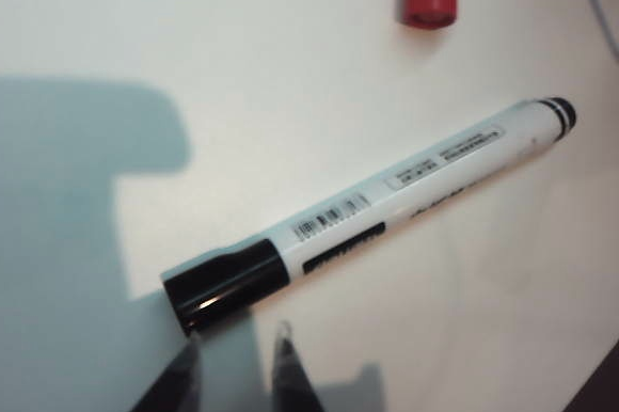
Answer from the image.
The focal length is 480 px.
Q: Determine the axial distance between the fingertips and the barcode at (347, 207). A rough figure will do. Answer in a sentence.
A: The gripper's remaining advance to be level with the barcode at (347, 207) is 2 inches.
